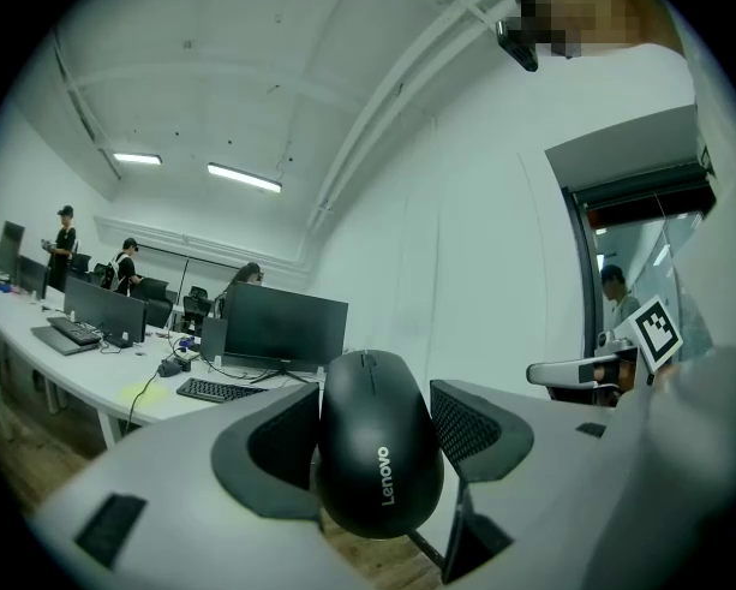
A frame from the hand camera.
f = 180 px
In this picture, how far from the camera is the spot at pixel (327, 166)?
I'd estimate 246.0 cm.

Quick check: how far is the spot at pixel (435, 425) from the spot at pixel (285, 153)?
approx 337.7 cm

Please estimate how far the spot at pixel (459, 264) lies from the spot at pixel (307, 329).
Best guess: 80.1 cm.

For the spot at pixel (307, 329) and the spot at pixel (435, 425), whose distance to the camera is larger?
Farther: the spot at pixel (307, 329)

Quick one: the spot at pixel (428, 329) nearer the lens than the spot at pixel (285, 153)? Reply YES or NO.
YES

